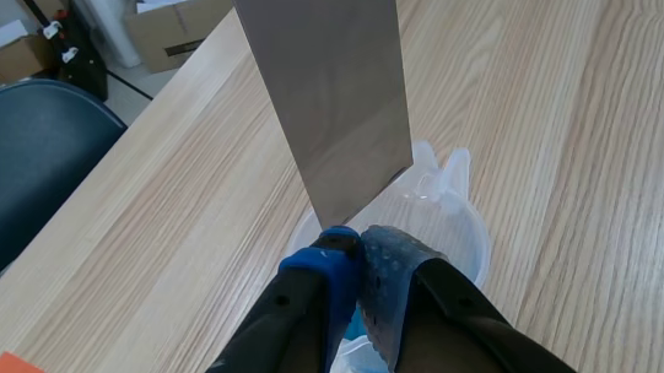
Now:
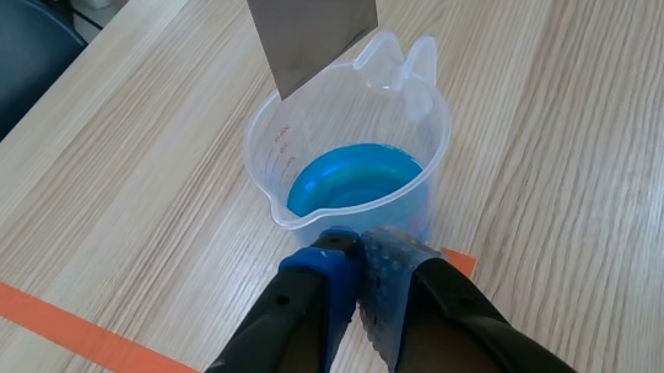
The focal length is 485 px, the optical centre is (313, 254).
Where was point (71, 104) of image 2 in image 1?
[111, 188]
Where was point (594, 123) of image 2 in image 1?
[629, 216]
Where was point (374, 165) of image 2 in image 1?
hidden
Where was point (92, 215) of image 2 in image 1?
[132, 303]
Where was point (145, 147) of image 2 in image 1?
[182, 234]
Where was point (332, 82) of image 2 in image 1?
hidden
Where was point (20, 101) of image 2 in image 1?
[62, 181]
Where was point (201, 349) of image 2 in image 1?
out of view
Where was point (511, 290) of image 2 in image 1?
out of view
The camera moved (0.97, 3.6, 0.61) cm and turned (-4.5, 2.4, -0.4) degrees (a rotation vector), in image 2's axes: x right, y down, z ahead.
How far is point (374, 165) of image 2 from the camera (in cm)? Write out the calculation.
Match in image 1: hidden, so can't triangulate
Depth ≈ 26.8 cm
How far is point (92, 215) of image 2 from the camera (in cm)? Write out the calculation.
Match in image 1: (132, 303)
Lens distortion: small
Without the rotation = (132, 303) rotated by (4.5, -2.4, 0.4) degrees = (109, 264)
Shift in y = 264 − 215 = 49 px
Pixels from centre = 264 − 254 = 10 px
Depth = (focal length × move down − pixels from centre × move ahead) ÷ shift = (485 × 3.6 − 10 × 0.61) ÷ 49 = (1746 − 6.1) ÷ 49 = 1739.9 ÷ 49 = 35.5 cm
